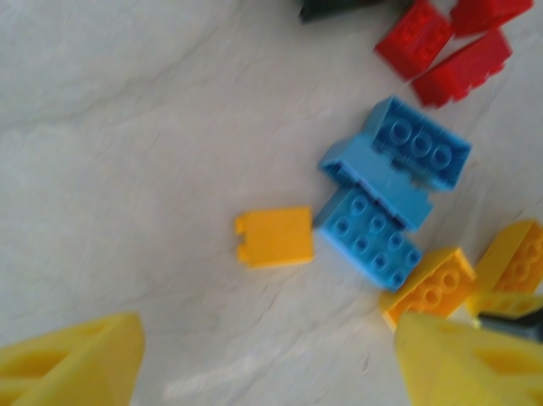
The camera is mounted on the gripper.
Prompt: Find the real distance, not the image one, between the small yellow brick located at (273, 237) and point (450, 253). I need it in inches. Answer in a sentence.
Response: The small yellow brick located at (273, 237) and point (450, 253) sit about 4 inches from each other.

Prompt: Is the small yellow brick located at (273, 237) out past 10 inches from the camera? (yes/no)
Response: no

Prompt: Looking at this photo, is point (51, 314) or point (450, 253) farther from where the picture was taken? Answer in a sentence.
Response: Of point (51, 314) and point (450, 253), the one with the larger depth is point (450, 253).

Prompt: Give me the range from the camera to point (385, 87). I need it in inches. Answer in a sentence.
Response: The camera sees point (385, 87) at a depth of 9 inches.

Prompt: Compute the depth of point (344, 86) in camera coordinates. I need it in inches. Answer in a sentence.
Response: In this image, the depth of point (344, 86) is roughly 8 inches.

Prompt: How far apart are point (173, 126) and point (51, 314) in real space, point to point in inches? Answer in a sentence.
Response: The Euclidean distance from point (173, 126) to point (51, 314) measures 5 inches.

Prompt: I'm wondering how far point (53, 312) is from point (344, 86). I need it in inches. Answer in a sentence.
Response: From point (344, 86) to point (53, 312) it is 8 inches.

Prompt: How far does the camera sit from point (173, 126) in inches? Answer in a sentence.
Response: Looking through the camera, point (173, 126) is about 7 inches away.

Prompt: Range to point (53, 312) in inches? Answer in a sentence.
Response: The range from the camera to point (53, 312) is 7 inches.

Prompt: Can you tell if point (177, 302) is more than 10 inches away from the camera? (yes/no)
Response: no

